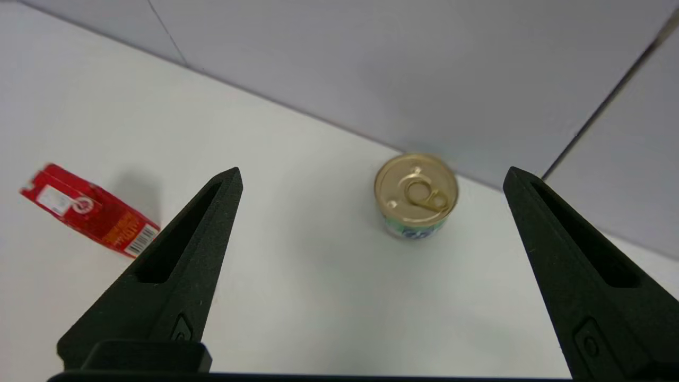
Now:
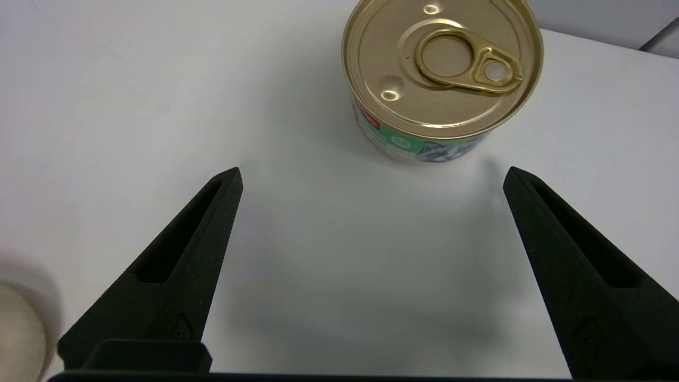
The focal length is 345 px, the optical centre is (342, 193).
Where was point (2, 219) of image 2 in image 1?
hidden
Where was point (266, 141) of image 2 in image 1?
[336, 213]
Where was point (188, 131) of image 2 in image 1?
[296, 200]
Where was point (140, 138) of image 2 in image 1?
[270, 200]
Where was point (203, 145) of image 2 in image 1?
[303, 209]
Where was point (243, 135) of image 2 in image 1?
[325, 207]
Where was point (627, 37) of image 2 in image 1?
hidden
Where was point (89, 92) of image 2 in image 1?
[248, 172]
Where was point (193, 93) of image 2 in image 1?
[302, 182]
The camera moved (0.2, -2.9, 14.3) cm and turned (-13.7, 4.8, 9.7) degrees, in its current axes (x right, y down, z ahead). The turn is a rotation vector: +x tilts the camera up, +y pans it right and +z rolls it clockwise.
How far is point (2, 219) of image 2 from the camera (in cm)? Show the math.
Match in image 1: hidden, so can't triangulate
Estimated depth ≈ 16.7 cm
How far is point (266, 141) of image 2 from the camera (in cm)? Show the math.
Match in image 1: (336, 213)
Lens distortion: small
Without the rotation = (336, 213) rotated by (13.7, -4.8, -9.7) degrees = (303, 133)
Shift in x = 303 - 266 = 37 px
Pixels from centre = 303 - 342 = -39 px
Depth = (focal length · move right - pixels from centre · move ahead) / shift = (345 · 0.2 - (-39) · 14.3) / 37 = (69 - (-557.7)) / 37 = 626.7 / 37 = 16.9 cm
